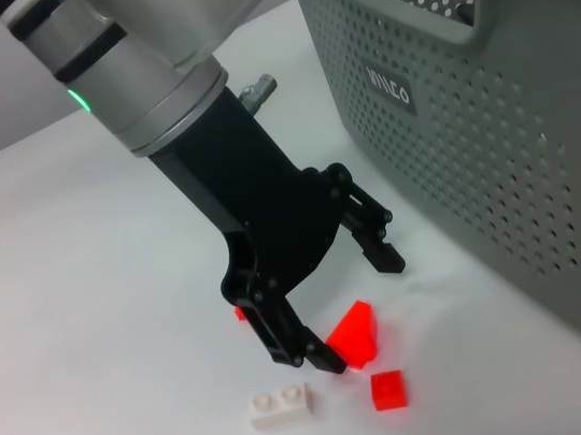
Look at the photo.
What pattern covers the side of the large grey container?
The side of the container is covered with a regular pattern of small dots or holes.
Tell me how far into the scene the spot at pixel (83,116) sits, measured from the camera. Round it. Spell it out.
seventy-two centimetres
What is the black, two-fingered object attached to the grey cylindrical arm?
It is a robotic gripper.
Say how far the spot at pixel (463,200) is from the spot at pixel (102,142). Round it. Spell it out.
forty-three centimetres
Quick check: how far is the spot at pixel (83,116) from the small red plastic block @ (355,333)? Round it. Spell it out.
forty-nine centimetres
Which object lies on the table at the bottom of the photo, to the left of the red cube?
A white toy brick with studs lies to the left of the red cube.
